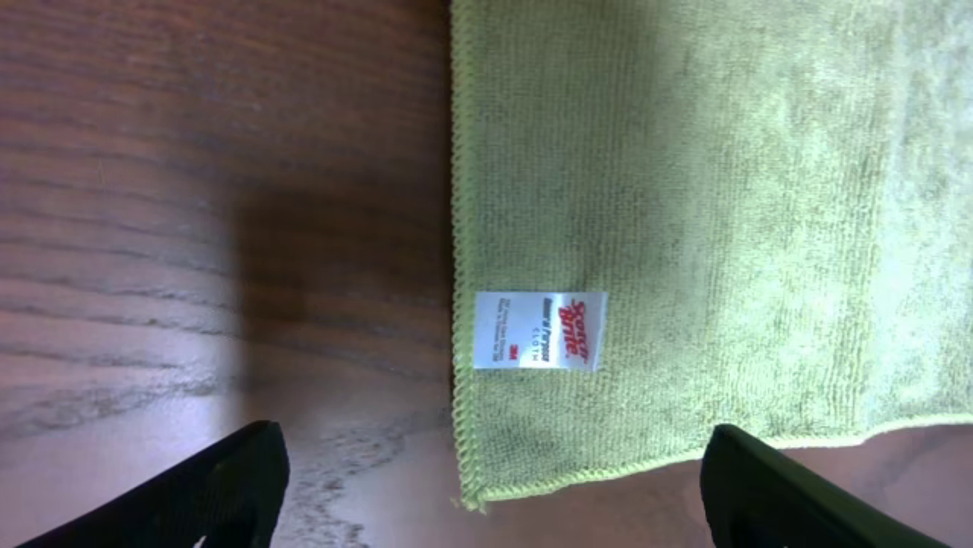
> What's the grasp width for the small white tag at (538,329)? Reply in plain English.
Around 2.0cm, I'd say.
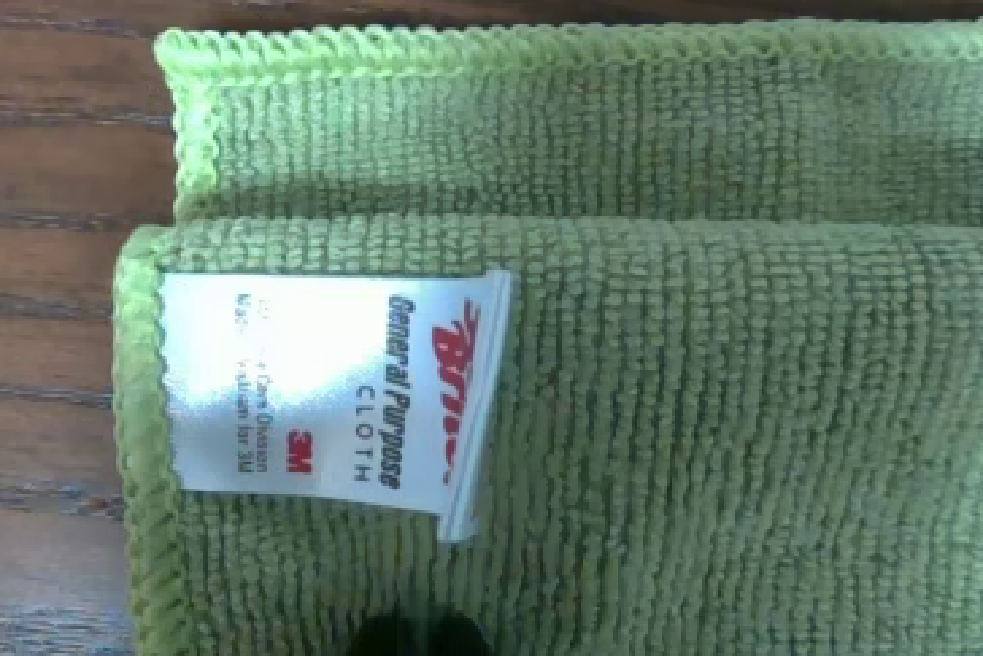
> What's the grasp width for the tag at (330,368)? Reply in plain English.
Around 2.2cm, I'd say.
